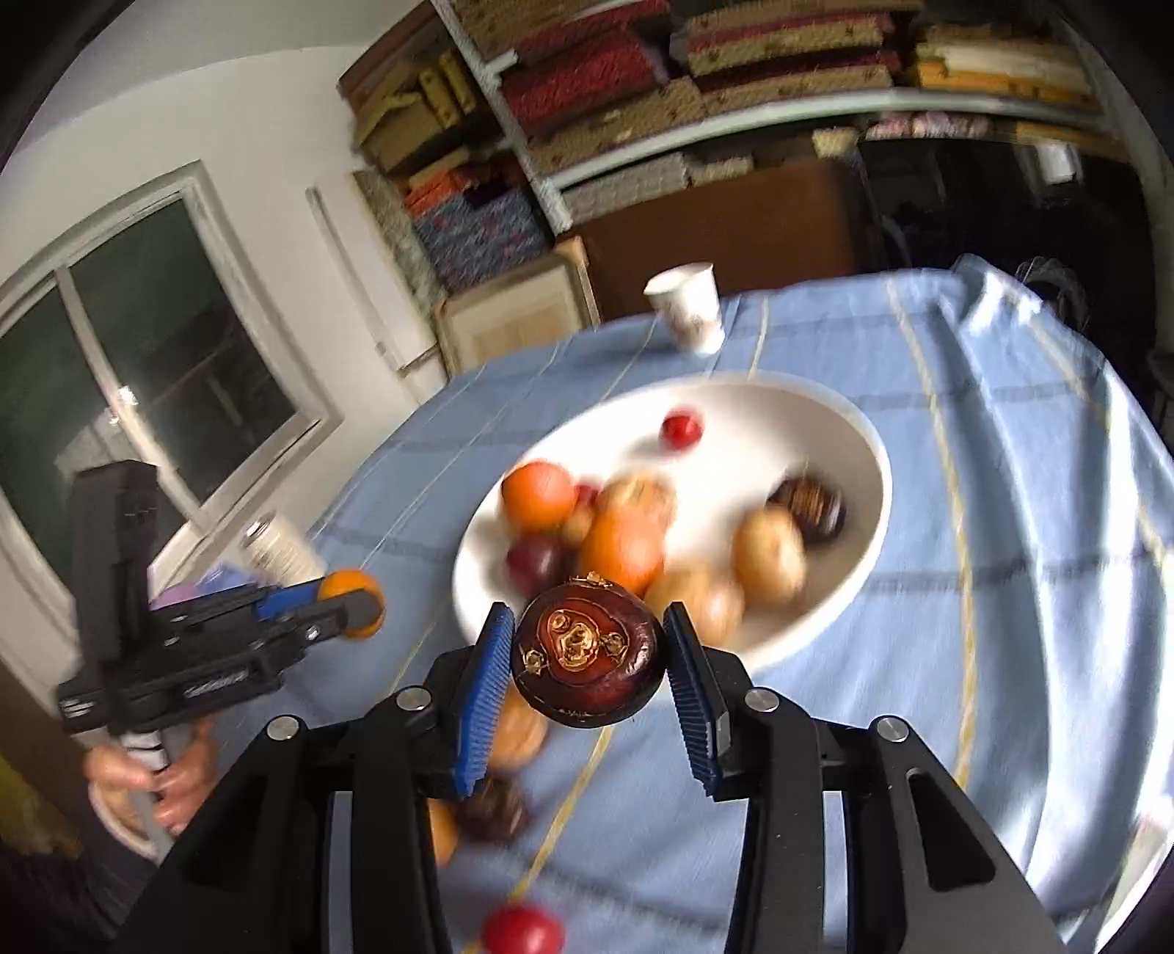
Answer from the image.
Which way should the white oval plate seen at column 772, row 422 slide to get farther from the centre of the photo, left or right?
right
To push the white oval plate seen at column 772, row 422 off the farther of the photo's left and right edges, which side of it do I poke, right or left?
right
